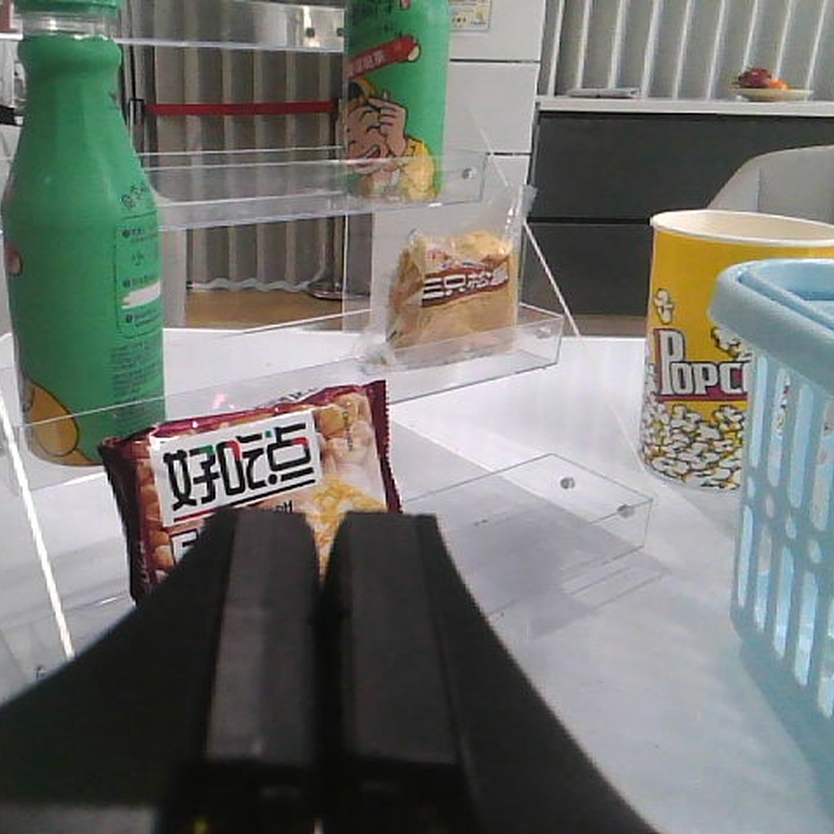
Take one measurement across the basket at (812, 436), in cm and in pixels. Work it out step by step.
Actual span ~ 21.5 cm
Opposite edges: (795, 259), (795, 735)
Apparent span = 735 - 259 = 476 px
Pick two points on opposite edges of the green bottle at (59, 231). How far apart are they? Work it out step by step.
Actual span ~ 6.5 cm
Opposite edges: (2, 236), (159, 223)
Apparent span = sqrt((159 - 2)**2 + (236 - 223)**2) = 158 px
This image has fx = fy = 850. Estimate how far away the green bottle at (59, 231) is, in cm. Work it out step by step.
Depth = focal length * actual span / apparent span = 850 * 6.5 / 158 = 35.0 cm
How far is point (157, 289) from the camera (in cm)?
38.3
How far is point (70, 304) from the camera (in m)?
0.358
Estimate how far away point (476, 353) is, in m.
0.508
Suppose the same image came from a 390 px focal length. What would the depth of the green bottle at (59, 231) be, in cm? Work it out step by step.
Depth = focal length * actual span / apparent span = 390 * 6.5 / 158 = 16.0 cm
